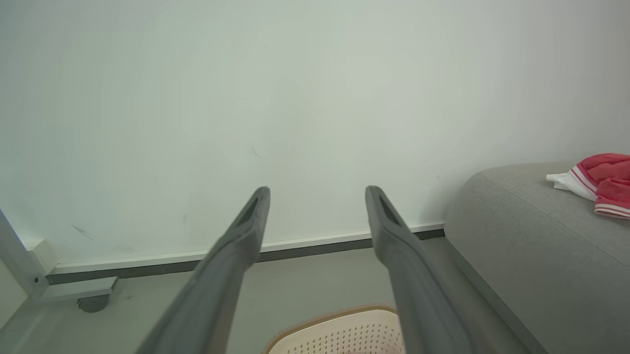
Query: Which sits in front relative to the camera, point (539, 158) or point (542, 223)?
Result: point (542, 223)
Query: I want to know how far point (207, 90) is from the camera. (in cm)
Result: 50.1 cm
Query: What's the distance to point (432, 191) from the camera position? (in cm)
Result: 76.0 cm
Query: Measure point (539, 158) to point (161, 89), straight line. (in cm)
Result: 111.8 cm
Query: Estimate the camera's range to point (315, 18). (in cm)
Result: 48.5 cm
Query: Estimate depth: point (161, 89). (in cm)
Result: 48.0 cm
